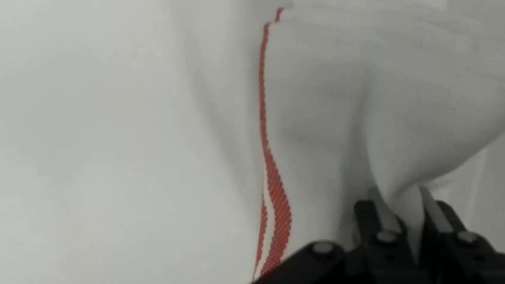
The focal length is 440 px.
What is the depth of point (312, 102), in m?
0.163
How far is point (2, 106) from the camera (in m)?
0.224
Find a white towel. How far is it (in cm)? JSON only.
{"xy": [398, 86], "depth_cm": 14.7}
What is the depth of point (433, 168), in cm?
14.7
